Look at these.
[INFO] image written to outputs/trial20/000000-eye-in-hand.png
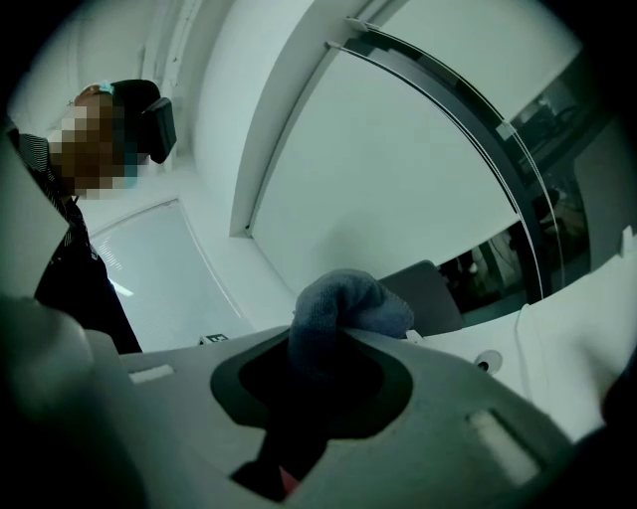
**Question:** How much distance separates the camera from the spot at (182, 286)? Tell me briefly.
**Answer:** 32.0 inches.

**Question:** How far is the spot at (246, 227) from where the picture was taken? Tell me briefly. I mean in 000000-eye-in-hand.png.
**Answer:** Around 46.1 inches.

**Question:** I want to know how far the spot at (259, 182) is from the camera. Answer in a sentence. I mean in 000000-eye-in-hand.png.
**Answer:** It's roughly 32.6 inches from the lens.

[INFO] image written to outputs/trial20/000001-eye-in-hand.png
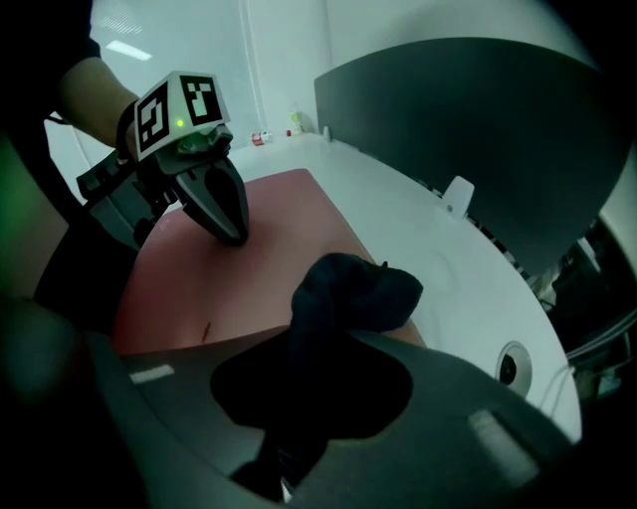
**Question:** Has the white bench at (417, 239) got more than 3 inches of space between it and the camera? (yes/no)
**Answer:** yes

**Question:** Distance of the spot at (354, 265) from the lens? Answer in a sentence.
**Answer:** It's roughly 4.7 inches from the lens.

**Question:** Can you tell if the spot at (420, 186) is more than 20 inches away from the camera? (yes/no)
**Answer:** no

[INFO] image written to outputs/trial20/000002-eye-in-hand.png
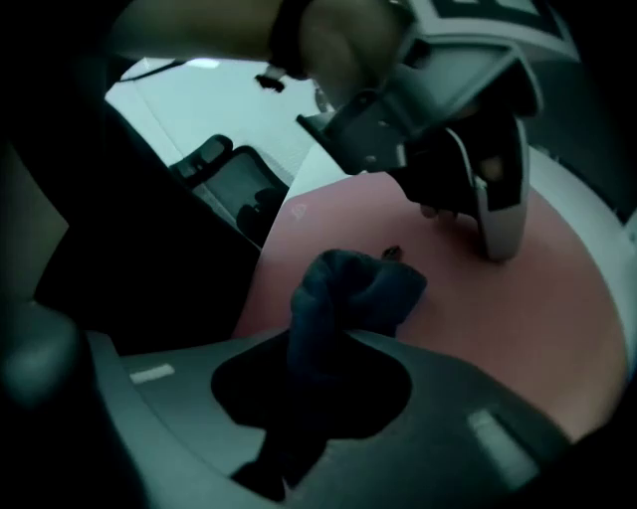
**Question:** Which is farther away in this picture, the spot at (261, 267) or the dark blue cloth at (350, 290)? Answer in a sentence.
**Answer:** The spot at (261, 267) is deeper.

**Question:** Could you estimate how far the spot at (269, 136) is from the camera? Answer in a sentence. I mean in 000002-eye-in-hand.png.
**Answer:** I'd estimate 30.4 inches.

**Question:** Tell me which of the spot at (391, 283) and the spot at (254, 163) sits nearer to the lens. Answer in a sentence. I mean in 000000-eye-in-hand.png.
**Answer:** That would be the spot at (391, 283).

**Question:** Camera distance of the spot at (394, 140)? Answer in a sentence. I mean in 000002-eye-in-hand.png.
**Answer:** The spot at (394, 140) sits about 2.7 inches away.

